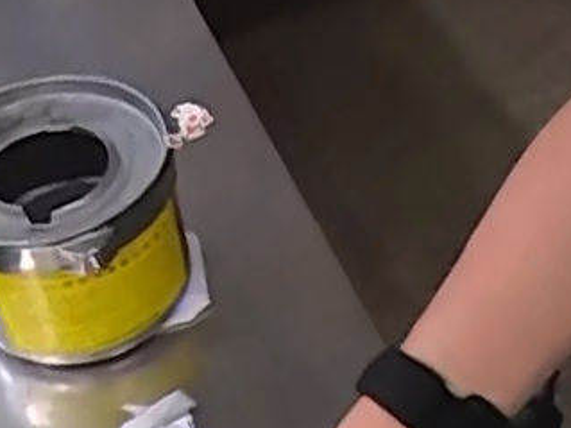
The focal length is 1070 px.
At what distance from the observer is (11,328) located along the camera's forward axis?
62.3 centimetres

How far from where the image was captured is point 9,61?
1.22 metres

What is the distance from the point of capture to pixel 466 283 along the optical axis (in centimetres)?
41.9

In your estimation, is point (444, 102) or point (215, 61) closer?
point (215, 61)

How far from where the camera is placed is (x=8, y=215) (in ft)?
1.97

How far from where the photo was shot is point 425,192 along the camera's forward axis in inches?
76.93

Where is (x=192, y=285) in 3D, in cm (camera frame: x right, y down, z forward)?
(-5.8, 4.5, 67.5)

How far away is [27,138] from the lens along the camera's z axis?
65.0 centimetres

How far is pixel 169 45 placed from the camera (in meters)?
1.40

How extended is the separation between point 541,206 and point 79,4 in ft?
3.21

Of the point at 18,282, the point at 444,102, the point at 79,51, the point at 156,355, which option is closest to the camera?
the point at 18,282

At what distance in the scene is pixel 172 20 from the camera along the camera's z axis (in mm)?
1408

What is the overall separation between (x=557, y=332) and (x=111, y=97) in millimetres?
343

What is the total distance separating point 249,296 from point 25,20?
0.67 m

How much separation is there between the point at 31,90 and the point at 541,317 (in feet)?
1.24

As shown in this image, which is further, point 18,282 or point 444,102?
point 444,102

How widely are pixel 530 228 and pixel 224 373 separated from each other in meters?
0.30

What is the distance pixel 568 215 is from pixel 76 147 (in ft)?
1.11

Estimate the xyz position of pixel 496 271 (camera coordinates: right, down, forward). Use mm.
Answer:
(83, 22, 417)

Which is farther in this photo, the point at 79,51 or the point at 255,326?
the point at 79,51

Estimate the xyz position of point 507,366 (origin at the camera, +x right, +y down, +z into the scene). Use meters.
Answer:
(0.087, 0.059, 0.413)

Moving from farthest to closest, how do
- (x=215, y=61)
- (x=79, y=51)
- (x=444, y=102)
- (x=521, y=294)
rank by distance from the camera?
1. (x=444, y=102)
2. (x=79, y=51)
3. (x=215, y=61)
4. (x=521, y=294)

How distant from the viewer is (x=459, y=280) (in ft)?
1.38
